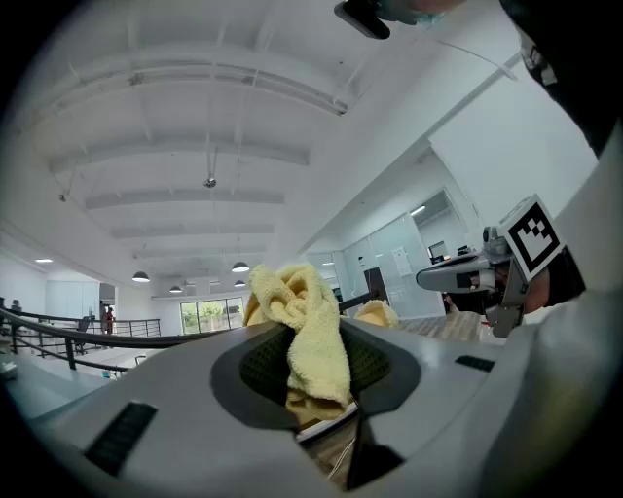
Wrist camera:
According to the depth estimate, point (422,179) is 2.6 m from the camera.
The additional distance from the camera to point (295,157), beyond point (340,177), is 0.6 m.
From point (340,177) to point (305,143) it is 1.1 m.
